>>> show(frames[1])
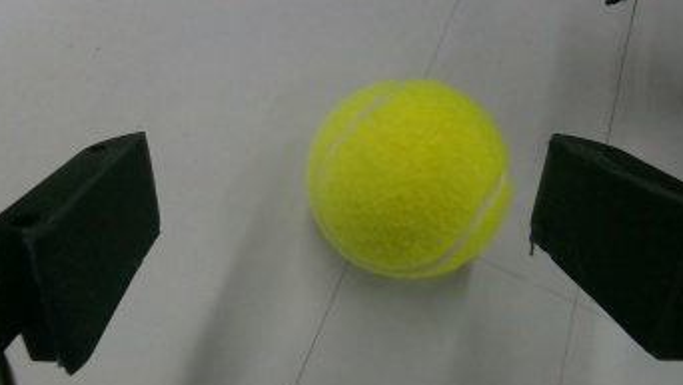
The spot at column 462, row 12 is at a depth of 234mm.
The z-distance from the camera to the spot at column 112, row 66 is 182mm.
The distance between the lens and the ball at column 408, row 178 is 119mm.
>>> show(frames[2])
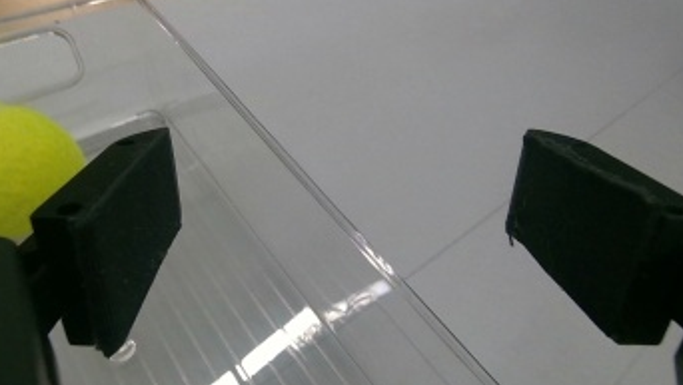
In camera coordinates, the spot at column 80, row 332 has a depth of 72mm.
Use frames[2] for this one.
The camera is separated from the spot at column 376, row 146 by 262mm.
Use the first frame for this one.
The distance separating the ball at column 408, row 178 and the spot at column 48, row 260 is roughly 86mm.
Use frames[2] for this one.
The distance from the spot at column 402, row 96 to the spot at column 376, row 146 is 54mm.
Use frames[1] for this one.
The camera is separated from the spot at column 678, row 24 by 261mm.
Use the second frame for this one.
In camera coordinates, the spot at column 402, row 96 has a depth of 295mm.
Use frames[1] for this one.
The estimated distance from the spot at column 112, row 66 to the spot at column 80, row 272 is 145mm.
